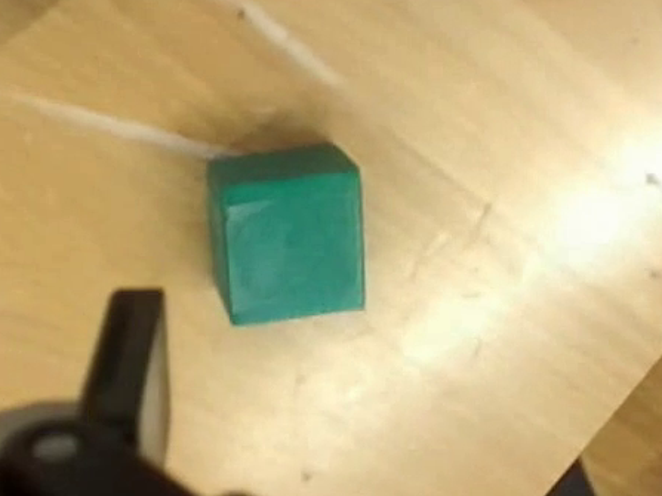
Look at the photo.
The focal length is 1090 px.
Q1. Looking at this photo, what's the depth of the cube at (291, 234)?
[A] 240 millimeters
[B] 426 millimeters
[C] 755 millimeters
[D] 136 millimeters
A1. A

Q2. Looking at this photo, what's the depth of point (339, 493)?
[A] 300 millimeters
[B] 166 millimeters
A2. A

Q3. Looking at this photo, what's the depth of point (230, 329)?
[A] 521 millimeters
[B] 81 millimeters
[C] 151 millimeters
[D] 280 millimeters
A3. D

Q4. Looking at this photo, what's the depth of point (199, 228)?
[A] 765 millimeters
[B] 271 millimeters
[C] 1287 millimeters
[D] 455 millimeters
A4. B

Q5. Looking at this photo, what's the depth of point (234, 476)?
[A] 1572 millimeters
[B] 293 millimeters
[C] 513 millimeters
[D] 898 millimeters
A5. B

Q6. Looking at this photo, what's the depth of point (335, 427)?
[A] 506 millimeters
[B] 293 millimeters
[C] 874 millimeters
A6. B

